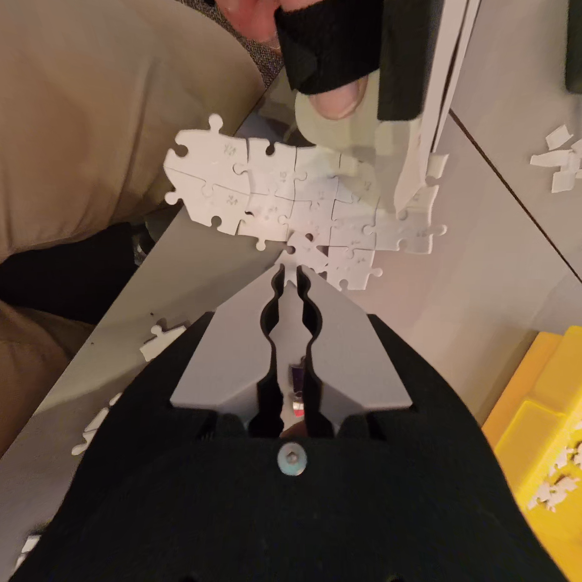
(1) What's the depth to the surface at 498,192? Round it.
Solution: Close to 18 centimetres.
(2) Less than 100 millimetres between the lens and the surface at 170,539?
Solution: Yes.
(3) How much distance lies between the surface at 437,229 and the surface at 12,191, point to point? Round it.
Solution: Somewhere around 28 centimetres.
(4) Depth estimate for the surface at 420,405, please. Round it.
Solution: 6 centimetres, roughly.
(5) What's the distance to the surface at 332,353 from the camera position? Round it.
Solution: Close to 8 centimetres.
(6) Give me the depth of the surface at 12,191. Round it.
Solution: Maybe 17 centimetres.
